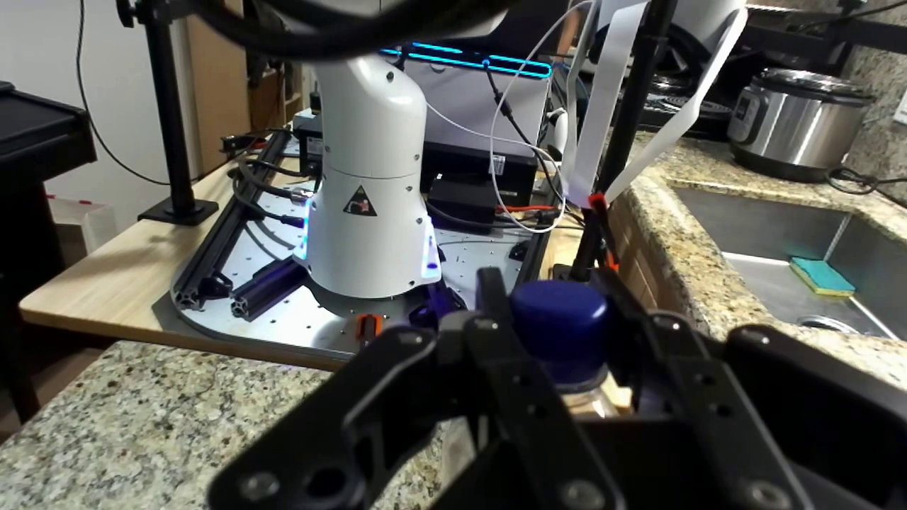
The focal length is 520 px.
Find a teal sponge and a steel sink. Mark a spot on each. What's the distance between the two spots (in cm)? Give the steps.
Teal sponge: pixel (822, 276), depth ≈ 109.3 cm
Steel sink: pixel (765, 219), depth ≈ 112.3 cm
Offset across the image ≈ 15.9 cm
Depth offset = 112.3 − 109.3 = 3.0 cm
Total distance = √(offset across the image² + depth offset²) = √(15.9² + 3.0²) = 16.2 cm
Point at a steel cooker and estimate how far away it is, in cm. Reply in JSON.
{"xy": [801, 120], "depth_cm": 111.6}
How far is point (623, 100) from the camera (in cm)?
62.7
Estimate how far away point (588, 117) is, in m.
0.627
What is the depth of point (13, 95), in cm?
127.7
